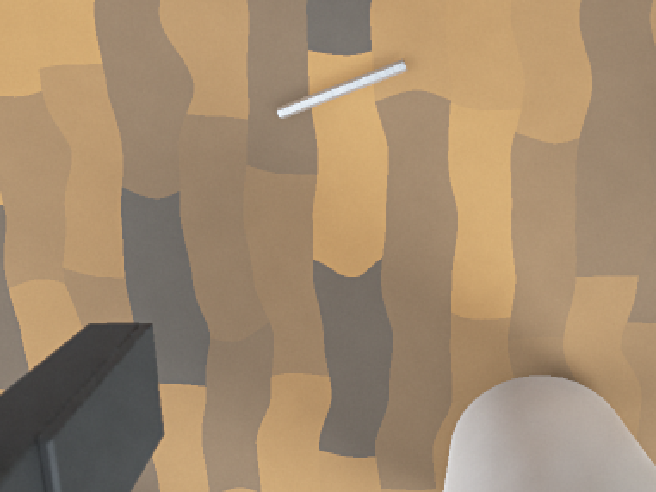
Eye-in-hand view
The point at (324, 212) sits 0.195 meters from the camera.
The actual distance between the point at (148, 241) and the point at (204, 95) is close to 0.048 meters.
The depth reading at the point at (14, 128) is 0.201 meters.
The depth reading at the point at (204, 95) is 0.189 meters.
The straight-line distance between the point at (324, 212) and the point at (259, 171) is 0.022 meters.
